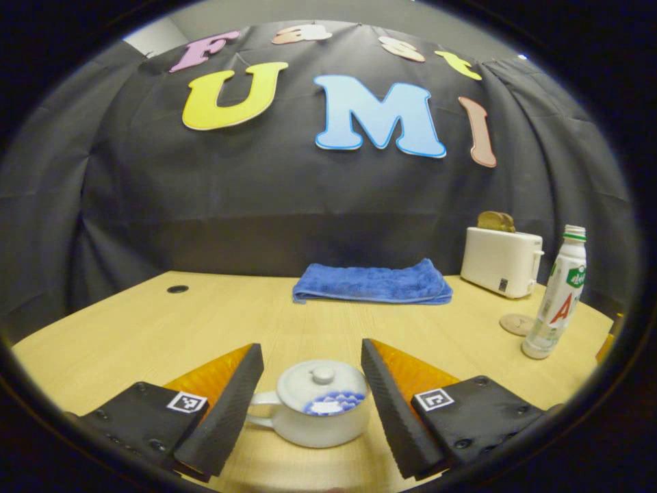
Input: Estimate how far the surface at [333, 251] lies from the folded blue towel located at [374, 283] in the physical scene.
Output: I'd say 16.0 centimetres.
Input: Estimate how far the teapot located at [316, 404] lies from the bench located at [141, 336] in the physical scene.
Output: I'd say 34.3 centimetres.
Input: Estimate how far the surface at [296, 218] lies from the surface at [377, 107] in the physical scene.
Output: I'd say 46.7 centimetres.
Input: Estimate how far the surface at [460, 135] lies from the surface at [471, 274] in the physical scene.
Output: I'd say 50.6 centimetres.
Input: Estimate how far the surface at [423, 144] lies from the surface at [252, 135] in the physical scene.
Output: I'd say 50.0 centimetres.
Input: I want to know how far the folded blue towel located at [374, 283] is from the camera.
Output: It's about 50.8 centimetres away.
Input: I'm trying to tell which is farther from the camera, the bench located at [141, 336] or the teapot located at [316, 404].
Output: Looks like the bench.
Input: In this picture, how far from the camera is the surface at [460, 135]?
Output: Its depth is about 53.8 centimetres.
